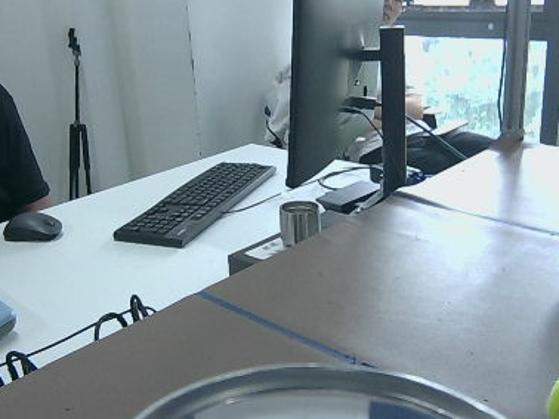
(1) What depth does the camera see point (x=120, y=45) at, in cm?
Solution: I'd say 234.5 centimeters.
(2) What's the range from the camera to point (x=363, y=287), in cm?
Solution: About 77.4 centimeters from the camera.
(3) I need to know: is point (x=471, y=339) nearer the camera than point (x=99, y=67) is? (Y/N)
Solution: Y.
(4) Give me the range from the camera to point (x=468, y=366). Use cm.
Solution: Roughly 62.0 centimeters.
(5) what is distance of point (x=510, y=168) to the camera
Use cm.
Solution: 117.7 centimeters from the camera.
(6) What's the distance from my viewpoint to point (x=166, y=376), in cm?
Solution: Roughly 62.2 centimeters from the viewpoint.
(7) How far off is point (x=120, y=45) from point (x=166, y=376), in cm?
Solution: Roughly 191.7 centimeters in a straight line.
